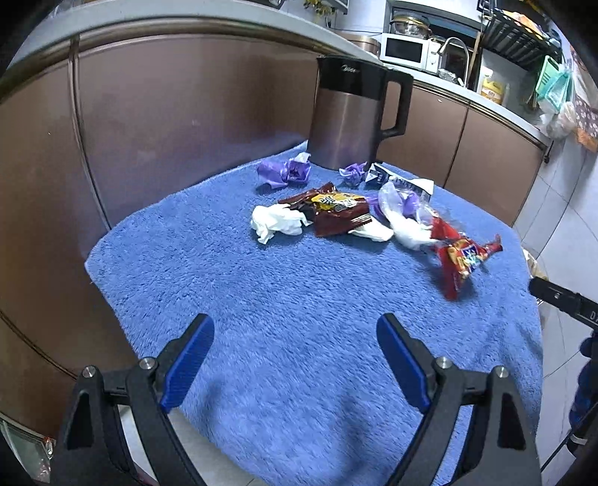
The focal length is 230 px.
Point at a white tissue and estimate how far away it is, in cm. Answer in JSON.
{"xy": [275, 218], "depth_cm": 24.8}
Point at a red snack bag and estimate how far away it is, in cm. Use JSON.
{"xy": [464, 255], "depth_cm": 19.6}
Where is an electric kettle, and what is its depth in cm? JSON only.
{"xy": [345, 134], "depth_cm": 39.5}
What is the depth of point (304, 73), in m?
0.44
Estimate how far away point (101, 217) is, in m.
0.24
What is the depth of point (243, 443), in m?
0.11
